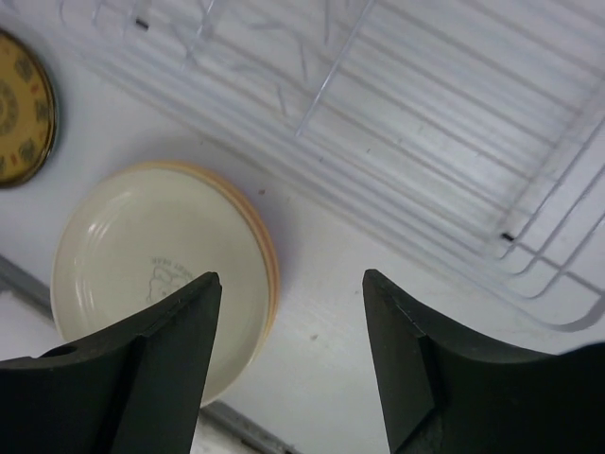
the cream plate at (x=152, y=229) distance to camera - 34 centimetres
the yellow plate at (x=28, y=104) distance to camera - 34 centimetres
side offset the cream plate at (x=152, y=229) - left 13 centimetres
the yellow plate at (x=28, y=104) offset left or right - left 25 centimetres
